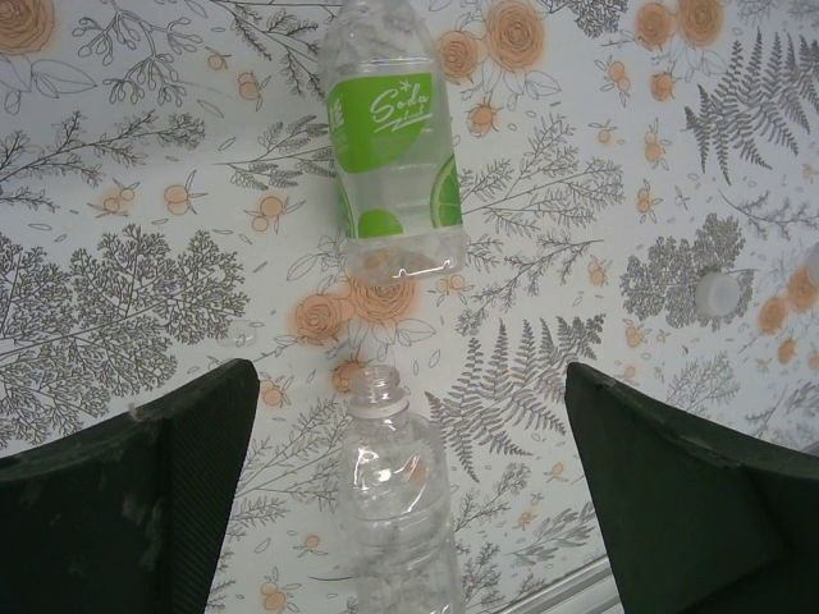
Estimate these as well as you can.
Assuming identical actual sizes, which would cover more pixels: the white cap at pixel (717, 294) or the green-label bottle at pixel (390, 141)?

the green-label bottle

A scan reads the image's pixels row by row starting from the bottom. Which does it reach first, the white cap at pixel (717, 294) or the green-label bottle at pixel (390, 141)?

the white cap

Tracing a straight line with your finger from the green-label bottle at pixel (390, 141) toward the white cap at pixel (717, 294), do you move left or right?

right

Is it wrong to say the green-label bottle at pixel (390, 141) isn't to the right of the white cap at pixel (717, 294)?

no

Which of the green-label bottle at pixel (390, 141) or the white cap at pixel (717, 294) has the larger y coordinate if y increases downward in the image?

the white cap

